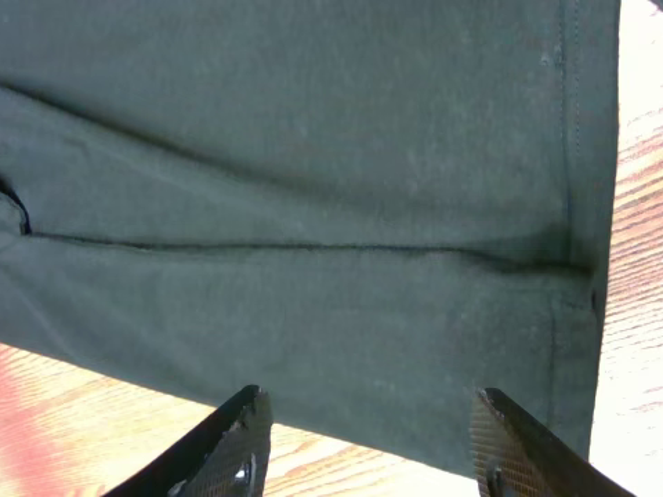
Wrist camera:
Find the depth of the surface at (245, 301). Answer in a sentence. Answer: Relative to the camera, the surface at (245, 301) sits at a depth of 28.0 cm.
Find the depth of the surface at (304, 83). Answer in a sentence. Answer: Relative to the camera, the surface at (304, 83) sits at a depth of 22.2 cm.
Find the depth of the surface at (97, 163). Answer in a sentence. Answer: Relative to the camera, the surface at (97, 163) sits at a depth of 31.0 cm.
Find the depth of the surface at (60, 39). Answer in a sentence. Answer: Relative to the camera, the surface at (60, 39) sits at a depth of 29.5 cm.
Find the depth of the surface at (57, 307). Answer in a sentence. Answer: Relative to the camera, the surface at (57, 307) sits at a depth of 37.9 cm.
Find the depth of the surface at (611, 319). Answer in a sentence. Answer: Relative to the camera, the surface at (611, 319) sits at a depth of 18.2 cm.
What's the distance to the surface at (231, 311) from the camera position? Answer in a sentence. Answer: The estimated depth of the surface at (231, 311) from the camera is 28.7 cm.
